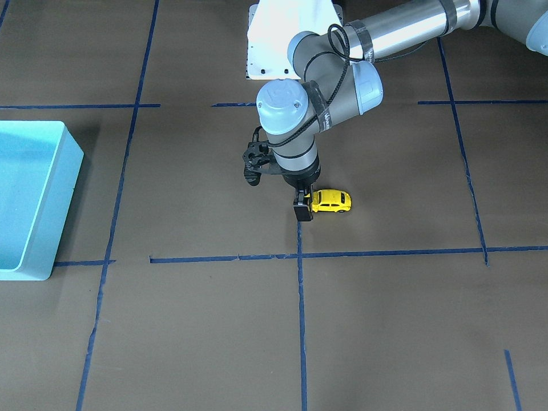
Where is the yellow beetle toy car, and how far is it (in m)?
(324, 200), 0.852 m
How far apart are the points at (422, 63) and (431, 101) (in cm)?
12.7
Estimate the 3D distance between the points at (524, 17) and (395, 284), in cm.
53.7
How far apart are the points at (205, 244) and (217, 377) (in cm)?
26.7
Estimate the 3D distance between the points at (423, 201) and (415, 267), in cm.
15.8
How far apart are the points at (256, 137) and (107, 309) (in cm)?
44.6
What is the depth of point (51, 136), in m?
0.87
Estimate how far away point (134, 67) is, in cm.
102.2
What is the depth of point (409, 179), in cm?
92.2
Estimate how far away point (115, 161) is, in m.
0.91
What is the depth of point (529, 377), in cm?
75.6
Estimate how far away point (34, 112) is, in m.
0.96
